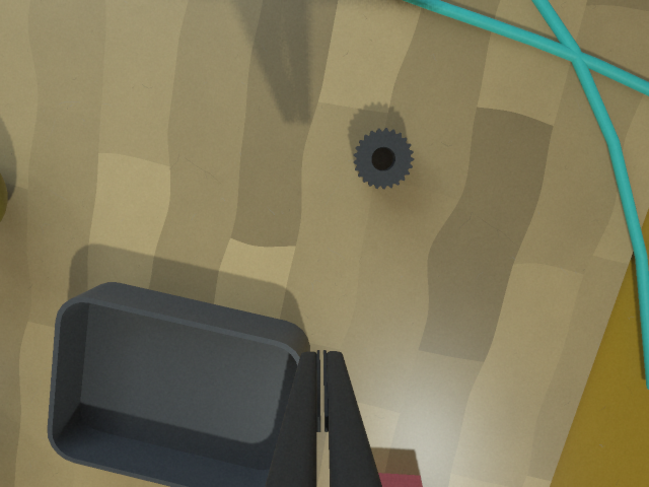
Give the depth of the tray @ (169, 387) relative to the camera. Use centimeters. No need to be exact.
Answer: 25
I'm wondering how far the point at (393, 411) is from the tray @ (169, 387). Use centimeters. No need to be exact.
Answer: 13
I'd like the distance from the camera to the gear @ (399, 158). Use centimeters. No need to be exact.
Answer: 20
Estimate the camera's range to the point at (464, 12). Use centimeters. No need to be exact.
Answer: 20
